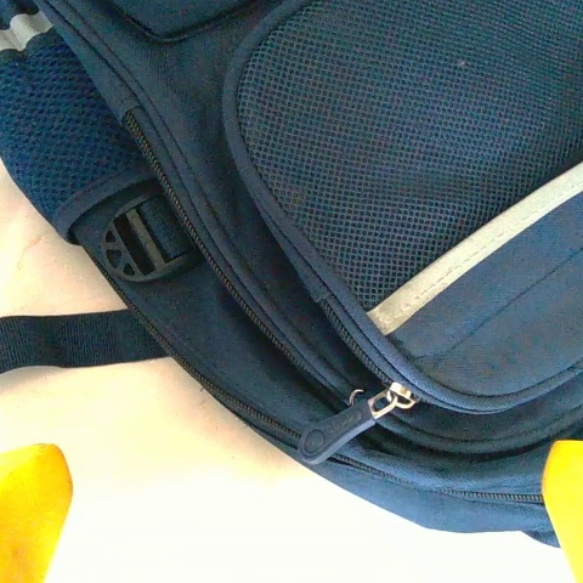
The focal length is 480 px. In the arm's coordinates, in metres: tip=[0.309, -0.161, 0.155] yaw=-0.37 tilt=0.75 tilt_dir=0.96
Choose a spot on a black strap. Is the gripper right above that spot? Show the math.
Black strap: pixel (30, 346)
Going straight down, the gripper lands at: (245, 437)
Gap right in the image: about -0.093 m
Gap up in the image: about 0.038 m
Image right, in the arm's axes = (cos(yaw), sin(yaw)) = (cos(-0.37), sin(-0.37)) = (0.932, -0.362)
Image up, in the arm's axes = (-sin(yaw), cos(yaw)) = (0.362, 0.932)
Move = gap right * image right + gap up * image up = -0.093 * (0.932, -0.362) + 0.038 * (0.362, 0.932) = (-0.073, 0.069) m
Goal = tip + move = (0.309, -0.161) + (-0.073, 0.069) = (0.236, -0.092) m
Distance to move = sqrt((-0.073)^2 + 0.069^2) = 0.100 m
Lined up (within 0.02 m)? 0.100 >= 0.02, so no
